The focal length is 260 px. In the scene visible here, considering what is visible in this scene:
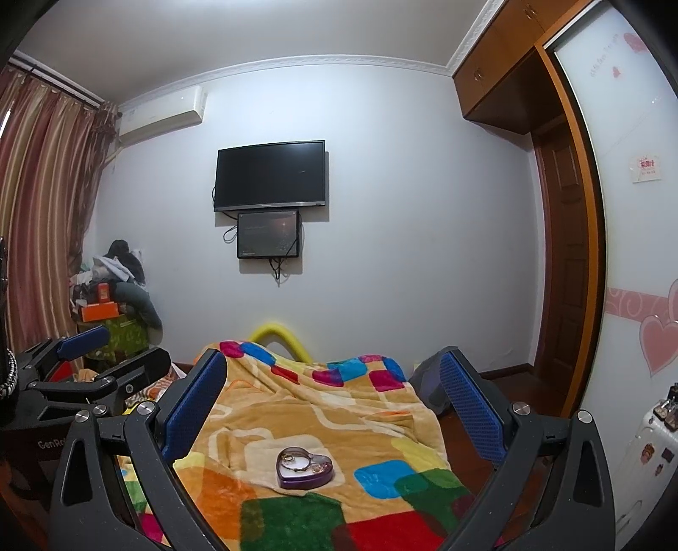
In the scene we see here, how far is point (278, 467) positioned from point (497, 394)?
0.415m

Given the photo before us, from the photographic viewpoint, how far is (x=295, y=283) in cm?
165.8

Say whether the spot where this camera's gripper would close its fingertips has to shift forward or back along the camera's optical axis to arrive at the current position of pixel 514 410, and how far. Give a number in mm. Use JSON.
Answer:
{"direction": "back", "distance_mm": 52}

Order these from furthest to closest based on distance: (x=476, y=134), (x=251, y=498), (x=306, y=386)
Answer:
(x=476, y=134) → (x=306, y=386) → (x=251, y=498)

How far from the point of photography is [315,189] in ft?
5.038

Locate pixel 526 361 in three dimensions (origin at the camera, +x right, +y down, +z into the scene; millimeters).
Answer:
(1715, 709, 1730)

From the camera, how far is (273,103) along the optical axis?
1550 mm

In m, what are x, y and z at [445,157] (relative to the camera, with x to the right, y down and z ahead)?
(0.821, -0.875, 1.585)

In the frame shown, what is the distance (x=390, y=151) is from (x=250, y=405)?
166.4 cm

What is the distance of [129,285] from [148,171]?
0.922 meters

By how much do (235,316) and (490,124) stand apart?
8.022ft

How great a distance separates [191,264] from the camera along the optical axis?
1.645 meters

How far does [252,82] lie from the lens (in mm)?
1528

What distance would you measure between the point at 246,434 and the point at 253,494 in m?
0.183

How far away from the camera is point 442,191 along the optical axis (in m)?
1.606

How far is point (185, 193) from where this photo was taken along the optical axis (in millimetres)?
1605

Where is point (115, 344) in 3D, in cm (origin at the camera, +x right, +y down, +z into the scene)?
(-141.7, 42.1, 125.8)

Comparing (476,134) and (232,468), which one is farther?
(476,134)

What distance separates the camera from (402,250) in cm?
163.9

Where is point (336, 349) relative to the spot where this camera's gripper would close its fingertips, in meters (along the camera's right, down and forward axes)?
(0.037, 0.416, 1.564)

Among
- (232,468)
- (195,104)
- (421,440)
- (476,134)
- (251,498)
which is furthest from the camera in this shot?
(476,134)

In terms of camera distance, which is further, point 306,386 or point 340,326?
point 340,326

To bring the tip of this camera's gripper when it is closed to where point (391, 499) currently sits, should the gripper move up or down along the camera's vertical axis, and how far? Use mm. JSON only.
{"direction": "down", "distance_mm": 312}

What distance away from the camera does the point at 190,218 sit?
1.620 metres

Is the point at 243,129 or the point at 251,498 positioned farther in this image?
the point at 243,129

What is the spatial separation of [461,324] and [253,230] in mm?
1546

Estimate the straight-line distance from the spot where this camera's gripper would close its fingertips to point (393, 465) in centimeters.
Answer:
42.6
